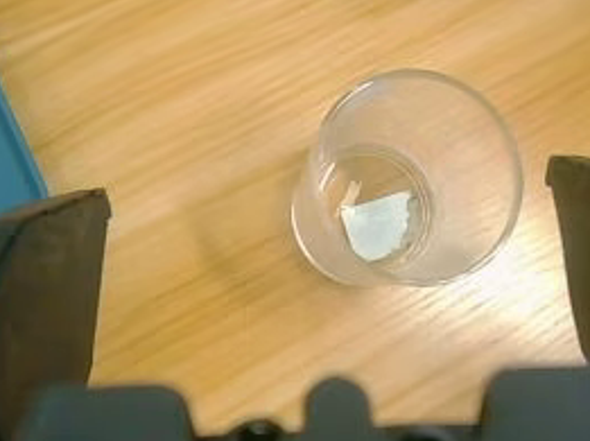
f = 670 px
the point at [301, 329] distance to camera (centimeters):
28.6
depth at the point at [186, 240] (centimeters):
28.5
line length the point at [48, 75] to the point at [464, 173] (centimeters):
17.9
the point at [197, 292] depth from viewpoint (centimeters):
28.3
the point at [464, 173] depth from viewpoint (centimeters):
27.8
camera-to-point at [48, 75] distance (centimeters):
28.7
the point at [105, 159] z distance from camera (centimeters):
28.5
